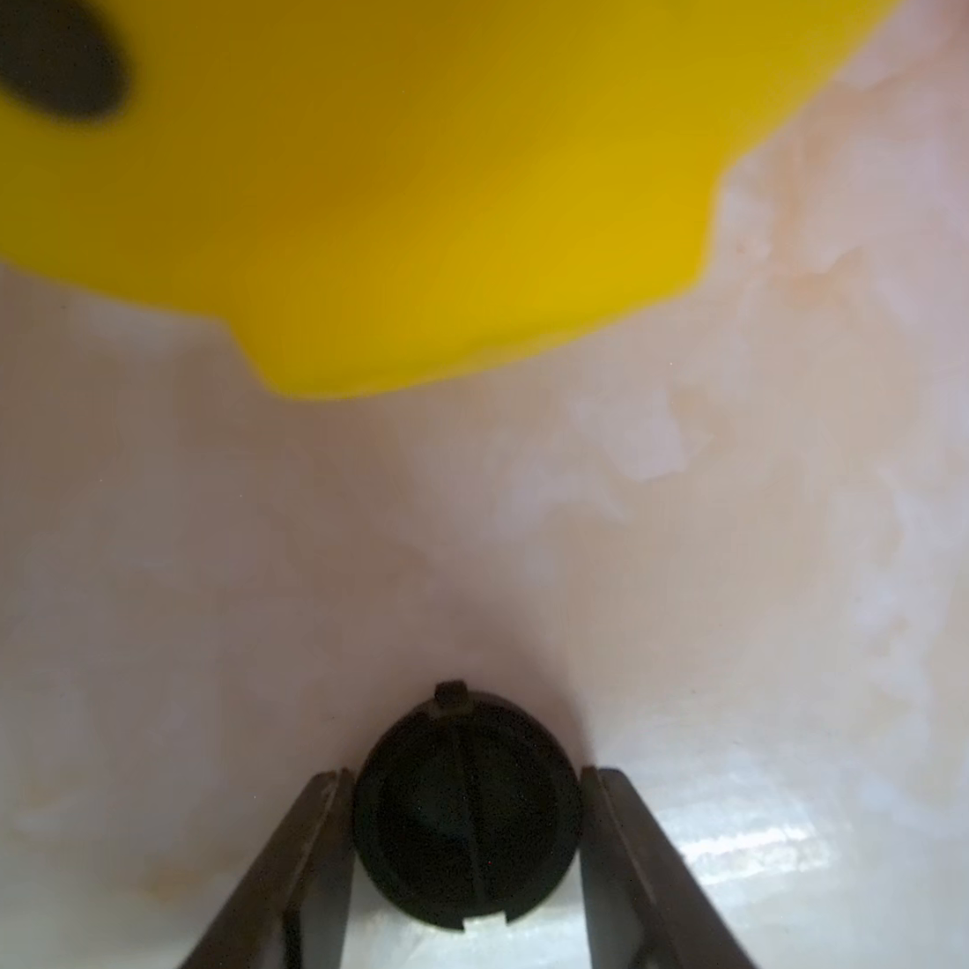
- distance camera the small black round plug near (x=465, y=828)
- 93 mm.
